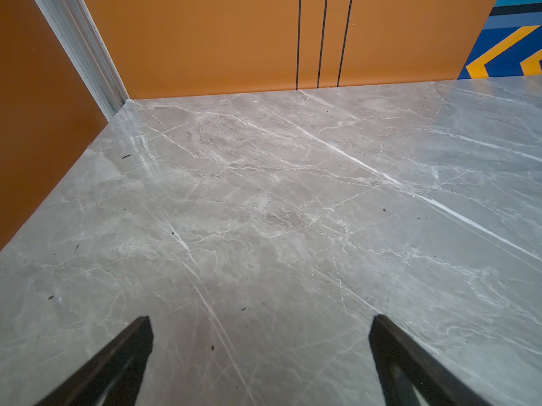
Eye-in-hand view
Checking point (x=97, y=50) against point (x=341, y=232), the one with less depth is point (x=341, y=232).
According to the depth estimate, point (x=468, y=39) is 0.365 m from the camera.
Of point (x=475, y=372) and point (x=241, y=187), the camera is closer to point (x=475, y=372).
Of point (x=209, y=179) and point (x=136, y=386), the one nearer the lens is point (x=136, y=386).
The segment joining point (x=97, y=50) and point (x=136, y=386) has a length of 0.467 m.
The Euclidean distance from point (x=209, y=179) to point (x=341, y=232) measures 0.150 m.
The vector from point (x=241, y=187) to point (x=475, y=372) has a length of 0.215 m.
